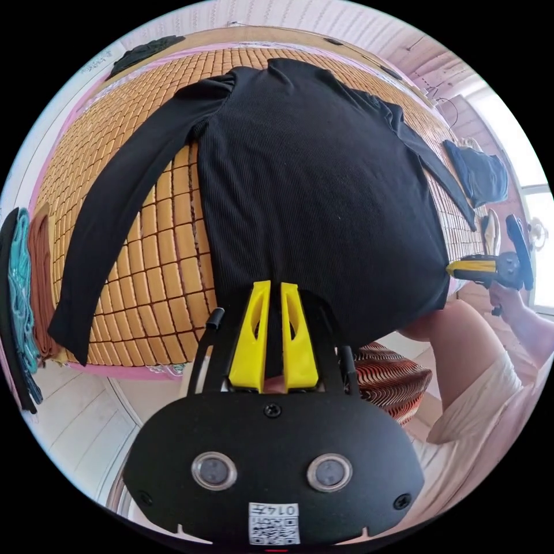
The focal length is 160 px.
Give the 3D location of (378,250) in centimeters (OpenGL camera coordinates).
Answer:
(15.3, 4.9, -22.2)

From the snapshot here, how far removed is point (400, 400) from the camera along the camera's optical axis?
0.882 ft

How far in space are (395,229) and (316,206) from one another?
151 millimetres

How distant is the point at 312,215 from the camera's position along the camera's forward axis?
19.8cm

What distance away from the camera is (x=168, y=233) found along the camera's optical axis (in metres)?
0.169

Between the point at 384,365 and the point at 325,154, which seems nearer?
the point at 325,154

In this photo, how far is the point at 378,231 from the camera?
0.723ft

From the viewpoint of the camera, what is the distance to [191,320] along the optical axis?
7.04 inches

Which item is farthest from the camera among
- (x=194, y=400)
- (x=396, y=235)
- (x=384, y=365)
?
(x=384, y=365)

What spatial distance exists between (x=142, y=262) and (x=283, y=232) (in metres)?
0.187

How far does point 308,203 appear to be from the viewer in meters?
0.196

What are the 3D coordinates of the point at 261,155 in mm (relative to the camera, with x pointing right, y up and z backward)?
(-24, 170, -179)

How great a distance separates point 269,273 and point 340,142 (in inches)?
9.97

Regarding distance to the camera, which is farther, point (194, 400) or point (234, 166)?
point (234, 166)

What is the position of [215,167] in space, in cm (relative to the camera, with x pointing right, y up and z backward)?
(-8.2, 14.5, -16.6)

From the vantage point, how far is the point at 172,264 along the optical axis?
172 mm

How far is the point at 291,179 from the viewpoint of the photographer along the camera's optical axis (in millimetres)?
189

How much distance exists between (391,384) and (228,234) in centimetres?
48.9

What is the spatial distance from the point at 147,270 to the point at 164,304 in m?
0.051

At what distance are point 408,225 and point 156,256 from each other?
1.331ft

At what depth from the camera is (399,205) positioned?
0.751 ft

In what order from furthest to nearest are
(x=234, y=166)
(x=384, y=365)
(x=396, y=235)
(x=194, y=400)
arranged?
(x=384, y=365)
(x=396, y=235)
(x=234, y=166)
(x=194, y=400)
